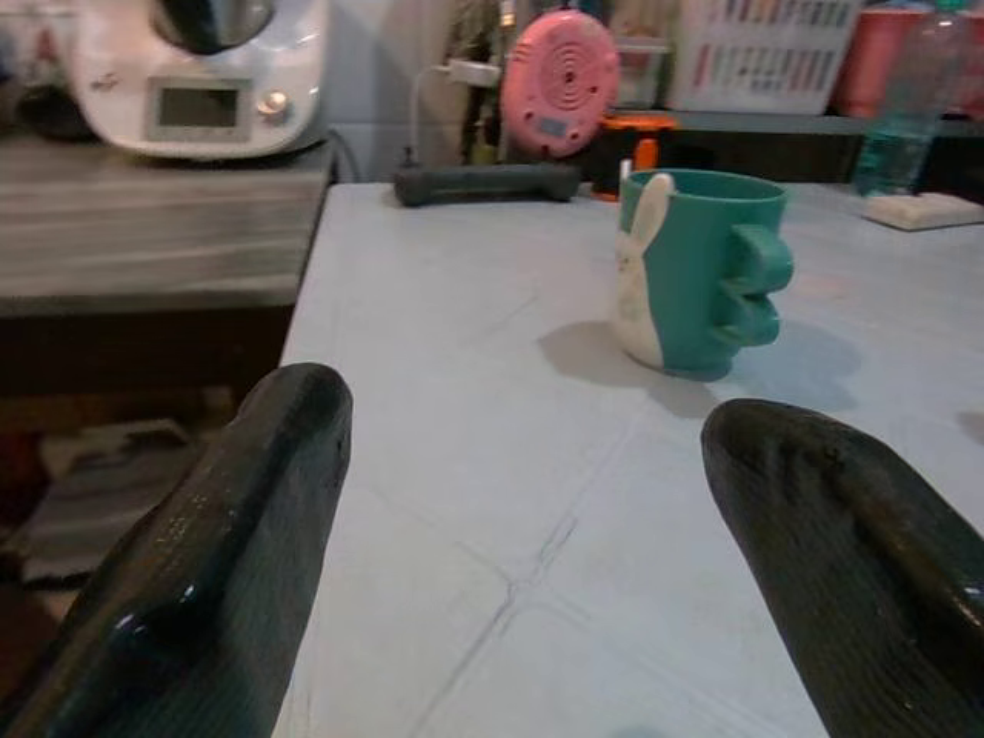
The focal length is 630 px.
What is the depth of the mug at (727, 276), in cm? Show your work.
Actual size ≈ 8.4 cm
Endpoints: (618, 269), (789, 281)
Size in the image = √((789 - 618)² + (281 - 269)²) = 171 px
Distance = focal length × actual size / size in the image = 630 × 8.4 / 171 = 30.9 cm
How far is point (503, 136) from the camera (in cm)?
72.5
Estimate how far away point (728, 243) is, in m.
0.279
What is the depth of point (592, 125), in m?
0.684
